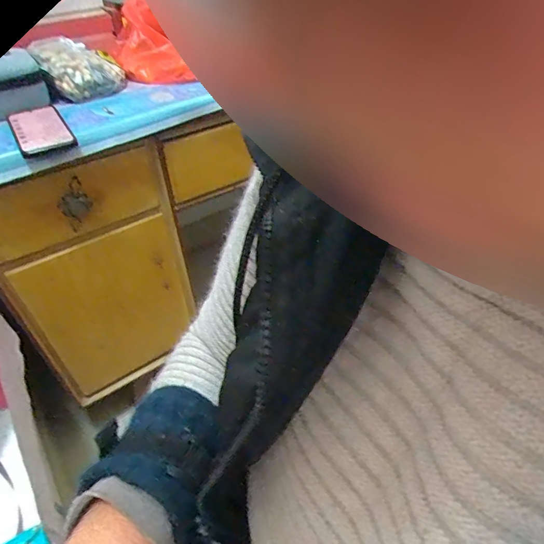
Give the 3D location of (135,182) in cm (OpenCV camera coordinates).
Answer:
(-26.9, -17.6, 78.3)

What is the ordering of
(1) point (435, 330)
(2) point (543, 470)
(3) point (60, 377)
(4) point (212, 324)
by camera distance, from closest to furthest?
(2) point (543, 470) < (1) point (435, 330) < (4) point (212, 324) < (3) point (60, 377)

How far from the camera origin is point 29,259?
70.3 cm

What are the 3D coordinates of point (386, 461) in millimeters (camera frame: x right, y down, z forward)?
(44, 74, 154)

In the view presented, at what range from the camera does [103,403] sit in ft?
3.338

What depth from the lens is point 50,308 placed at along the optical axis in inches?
31.40

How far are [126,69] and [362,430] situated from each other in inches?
34.08

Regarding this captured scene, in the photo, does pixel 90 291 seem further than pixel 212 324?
Yes

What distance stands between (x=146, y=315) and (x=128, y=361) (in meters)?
0.133

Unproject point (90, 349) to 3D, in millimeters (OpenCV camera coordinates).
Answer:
(-424, 180, 928)

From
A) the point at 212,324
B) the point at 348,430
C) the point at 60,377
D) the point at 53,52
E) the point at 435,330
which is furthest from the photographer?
the point at 60,377

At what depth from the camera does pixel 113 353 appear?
97.2cm

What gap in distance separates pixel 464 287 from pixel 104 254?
0.790 m

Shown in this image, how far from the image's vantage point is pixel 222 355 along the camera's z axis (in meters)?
0.330

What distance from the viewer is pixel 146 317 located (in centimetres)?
98.7

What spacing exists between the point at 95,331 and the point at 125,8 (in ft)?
2.246

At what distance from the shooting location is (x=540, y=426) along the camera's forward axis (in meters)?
0.103

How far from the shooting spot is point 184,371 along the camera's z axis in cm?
32.9

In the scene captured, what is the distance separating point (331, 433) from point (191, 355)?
0.196 metres

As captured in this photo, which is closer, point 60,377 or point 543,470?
point 543,470

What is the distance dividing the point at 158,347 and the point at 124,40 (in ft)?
2.366

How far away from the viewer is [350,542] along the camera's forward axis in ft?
0.519

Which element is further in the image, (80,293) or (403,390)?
(80,293)
